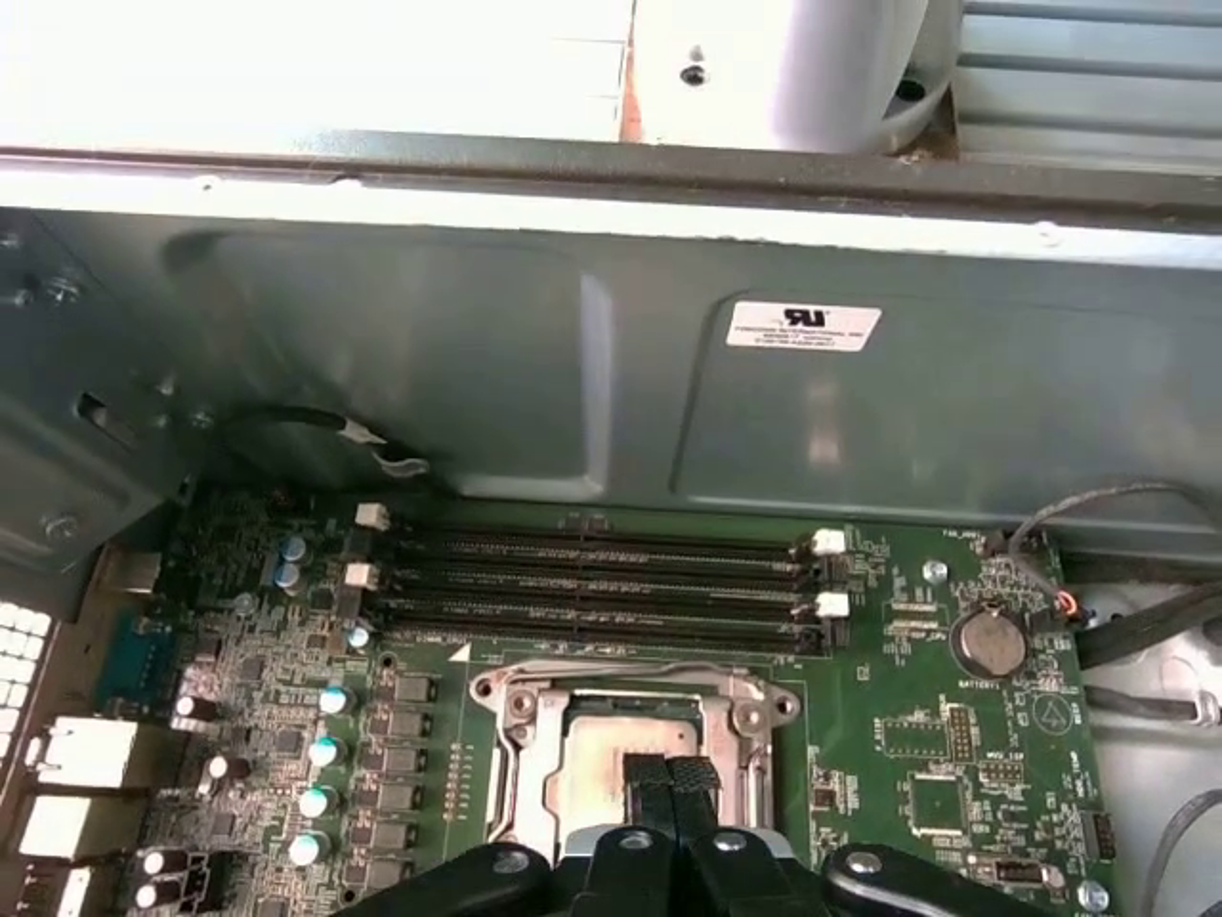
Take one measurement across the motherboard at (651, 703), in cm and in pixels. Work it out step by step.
Physical span ≈ 30.4 cm
Edge pixels: (100, 703), (1083, 703)
Span in the image = 1083 − 100 = 983 px
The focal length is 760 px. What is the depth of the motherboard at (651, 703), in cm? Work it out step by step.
Depth = focal length × physical span ÷ span in the image = 760 × 30.4 ÷ 983 = 23.5 cm
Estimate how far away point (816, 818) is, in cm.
22.3
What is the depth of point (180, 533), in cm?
25.1
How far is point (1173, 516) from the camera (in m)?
0.24
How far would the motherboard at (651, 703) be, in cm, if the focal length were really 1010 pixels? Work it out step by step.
Depth = focal length × physical span ÷ span in the image = 1010 × 30.4 ÷ 983 = 31.2 cm
